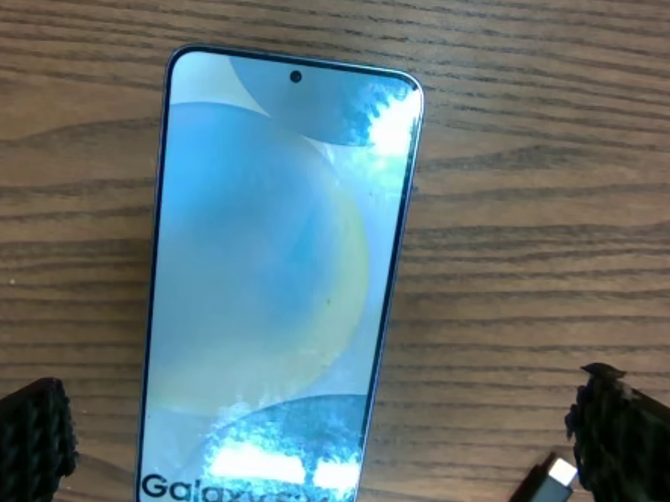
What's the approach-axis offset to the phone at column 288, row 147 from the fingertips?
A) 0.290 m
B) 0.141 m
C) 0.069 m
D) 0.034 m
C
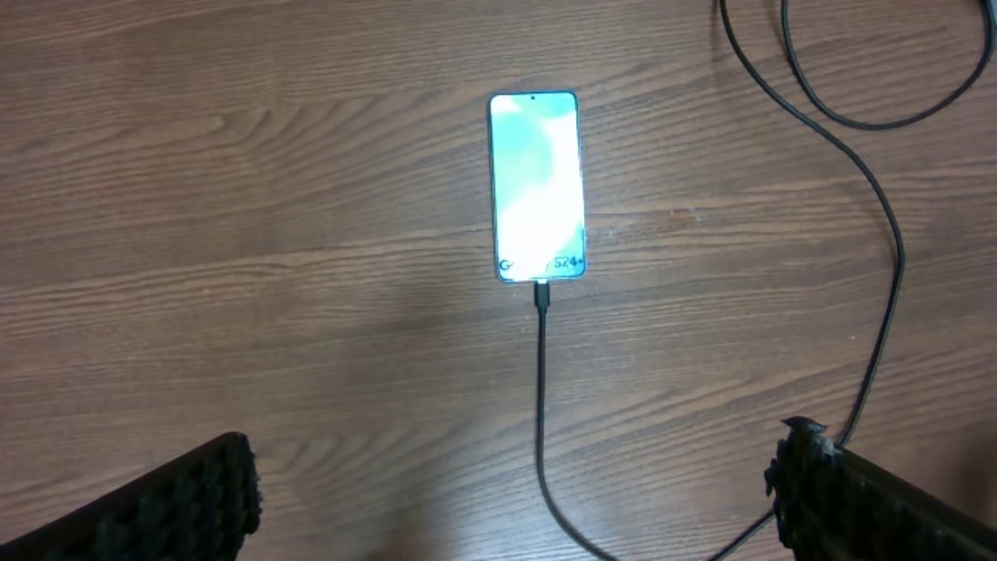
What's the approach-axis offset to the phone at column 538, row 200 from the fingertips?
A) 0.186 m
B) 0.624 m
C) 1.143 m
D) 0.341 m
D
